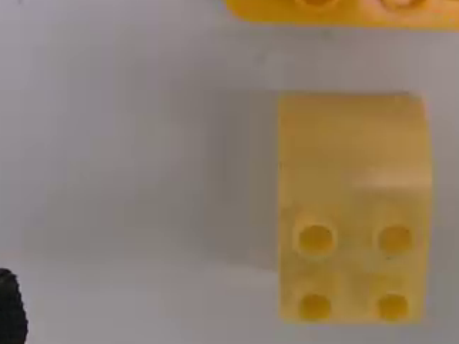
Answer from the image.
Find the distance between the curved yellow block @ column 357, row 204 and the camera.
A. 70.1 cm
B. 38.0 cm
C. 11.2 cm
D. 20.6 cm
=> C
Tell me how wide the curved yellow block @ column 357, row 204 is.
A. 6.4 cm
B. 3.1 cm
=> B
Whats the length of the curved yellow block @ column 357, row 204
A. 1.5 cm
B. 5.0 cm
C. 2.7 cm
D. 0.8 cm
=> B
